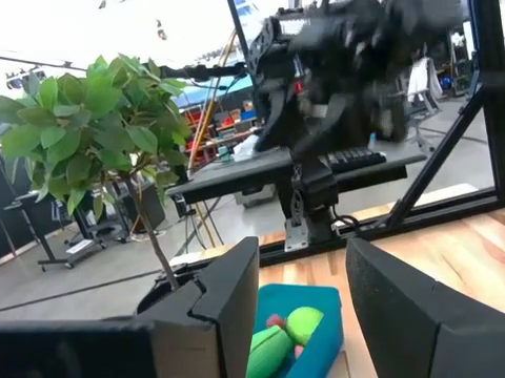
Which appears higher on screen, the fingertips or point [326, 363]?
the fingertips

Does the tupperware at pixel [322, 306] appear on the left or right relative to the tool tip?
right

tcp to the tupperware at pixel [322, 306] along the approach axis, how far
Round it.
about 0.29 m

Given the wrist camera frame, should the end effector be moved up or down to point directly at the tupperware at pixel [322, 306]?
down

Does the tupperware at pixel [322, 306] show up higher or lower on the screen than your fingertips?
lower

